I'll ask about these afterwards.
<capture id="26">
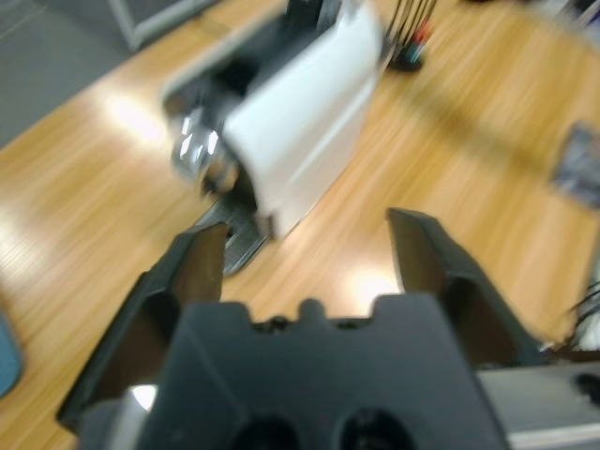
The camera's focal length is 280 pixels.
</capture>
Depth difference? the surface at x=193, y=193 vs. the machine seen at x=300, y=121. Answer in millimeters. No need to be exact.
About 172 mm
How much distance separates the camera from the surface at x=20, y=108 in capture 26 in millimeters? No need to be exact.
About 1327 mm
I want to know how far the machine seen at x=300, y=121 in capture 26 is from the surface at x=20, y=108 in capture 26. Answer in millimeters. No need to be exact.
About 1886 mm
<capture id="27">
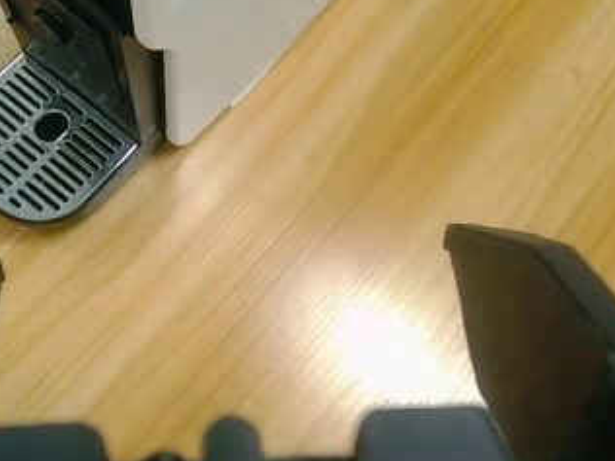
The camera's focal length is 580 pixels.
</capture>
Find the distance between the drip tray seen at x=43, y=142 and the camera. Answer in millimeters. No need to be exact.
About 295 mm
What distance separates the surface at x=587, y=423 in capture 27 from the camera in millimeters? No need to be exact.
About 85 mm
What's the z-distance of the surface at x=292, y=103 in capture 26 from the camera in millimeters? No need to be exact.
About 220 mm
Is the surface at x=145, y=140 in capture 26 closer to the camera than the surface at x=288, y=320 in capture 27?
Nope
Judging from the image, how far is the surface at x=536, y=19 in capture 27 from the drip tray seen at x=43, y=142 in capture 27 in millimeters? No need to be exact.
About 330 mm
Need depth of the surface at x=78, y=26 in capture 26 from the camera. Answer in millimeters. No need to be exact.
About 1576 mm
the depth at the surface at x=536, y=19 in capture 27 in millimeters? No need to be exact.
About 431 mm
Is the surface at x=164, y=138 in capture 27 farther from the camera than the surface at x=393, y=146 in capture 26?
Nope
